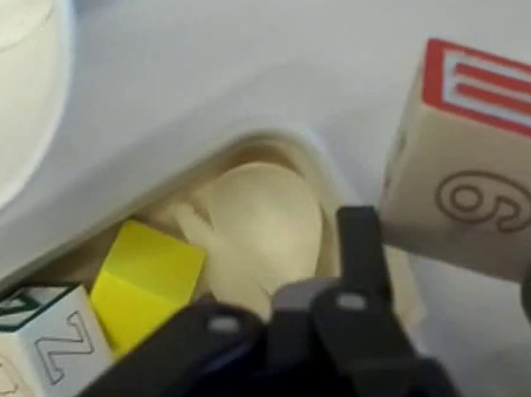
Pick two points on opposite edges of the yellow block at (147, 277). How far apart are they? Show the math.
Actual span ≈ 4.2 cm
Opposite edges: (112, 350), (169, 235)
Apparent span = √((169 − 112)² + (350 − 235)²) = 128 px
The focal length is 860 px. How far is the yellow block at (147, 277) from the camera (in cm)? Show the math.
Distance = focal length × actual span ÷ apparent span = 860 × 4.2 ÷ 128 = 28.2 cm
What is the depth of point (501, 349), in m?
0.332
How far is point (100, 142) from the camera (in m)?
0.281
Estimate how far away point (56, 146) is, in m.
0.280
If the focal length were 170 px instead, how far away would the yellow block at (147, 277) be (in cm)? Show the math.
Distance = focal length × actual span ÷ apparent span = 170 × 4.2 ÷ 128 = 5.6 cm
